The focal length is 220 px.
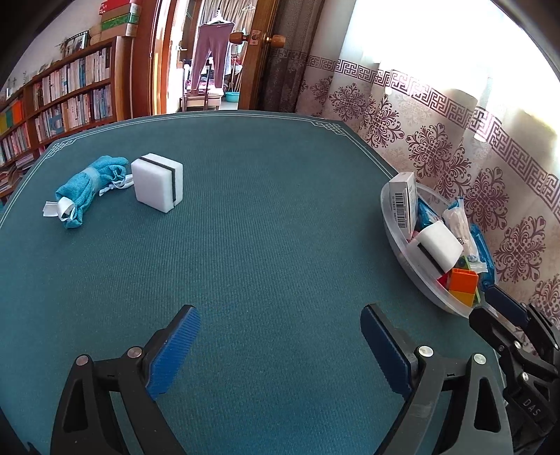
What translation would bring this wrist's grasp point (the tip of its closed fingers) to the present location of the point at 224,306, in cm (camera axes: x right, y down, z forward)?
(-4.2, 0.9, 1.8)

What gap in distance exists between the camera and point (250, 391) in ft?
0.375

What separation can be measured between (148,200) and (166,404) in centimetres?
18.2

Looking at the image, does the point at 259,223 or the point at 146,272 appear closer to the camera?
the point at 146,272

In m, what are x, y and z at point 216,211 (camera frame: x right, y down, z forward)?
(-0.065, -0.035, 0.206)

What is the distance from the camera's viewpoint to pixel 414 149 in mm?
399

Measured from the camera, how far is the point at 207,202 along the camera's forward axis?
0.211 metres

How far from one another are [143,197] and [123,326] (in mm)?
129

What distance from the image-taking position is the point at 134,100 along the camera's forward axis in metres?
0.887

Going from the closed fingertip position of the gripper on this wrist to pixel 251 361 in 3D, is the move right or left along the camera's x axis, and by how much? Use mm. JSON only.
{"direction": "left", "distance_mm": 20}

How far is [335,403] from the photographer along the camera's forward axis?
117mm

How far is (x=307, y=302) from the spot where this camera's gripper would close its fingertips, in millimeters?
40

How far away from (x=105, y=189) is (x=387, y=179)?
0.427m

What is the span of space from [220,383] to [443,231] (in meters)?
0.234

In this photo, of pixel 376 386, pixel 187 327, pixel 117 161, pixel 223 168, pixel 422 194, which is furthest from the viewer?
pixel 422 194

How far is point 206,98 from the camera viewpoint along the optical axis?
2.381 m

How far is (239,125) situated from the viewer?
355 mm

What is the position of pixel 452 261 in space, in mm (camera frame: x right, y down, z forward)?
(152, 14, 147)

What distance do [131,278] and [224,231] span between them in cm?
9.3

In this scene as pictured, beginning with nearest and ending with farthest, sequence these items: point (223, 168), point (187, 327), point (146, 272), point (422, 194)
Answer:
point (187, 327), point (146, 272), point (223, 168), point (422, 194)

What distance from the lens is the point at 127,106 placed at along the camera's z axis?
86.0 centimetres

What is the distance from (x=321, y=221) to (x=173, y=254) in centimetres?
15.1

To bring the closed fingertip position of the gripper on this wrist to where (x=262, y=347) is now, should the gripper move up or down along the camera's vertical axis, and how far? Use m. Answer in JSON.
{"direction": "down", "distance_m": 0.034}

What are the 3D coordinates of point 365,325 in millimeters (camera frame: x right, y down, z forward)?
(44, 42, 104)

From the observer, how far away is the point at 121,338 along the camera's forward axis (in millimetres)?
112

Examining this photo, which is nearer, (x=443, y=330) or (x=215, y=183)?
(x=443, y=330)

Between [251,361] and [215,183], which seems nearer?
[251,361]
